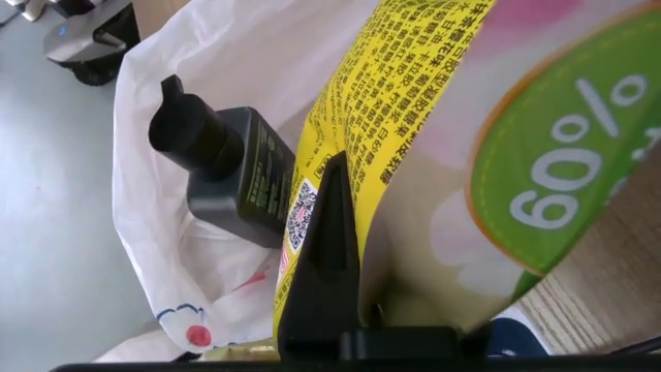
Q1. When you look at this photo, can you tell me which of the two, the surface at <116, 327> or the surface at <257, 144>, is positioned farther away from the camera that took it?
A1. The surface at <116, 327>.

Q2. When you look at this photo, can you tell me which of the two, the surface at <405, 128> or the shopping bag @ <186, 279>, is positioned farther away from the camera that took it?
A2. The shopping bag @ <186, 279>.

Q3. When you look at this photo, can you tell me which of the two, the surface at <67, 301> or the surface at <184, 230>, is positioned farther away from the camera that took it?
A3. The surface at <67, 301>.

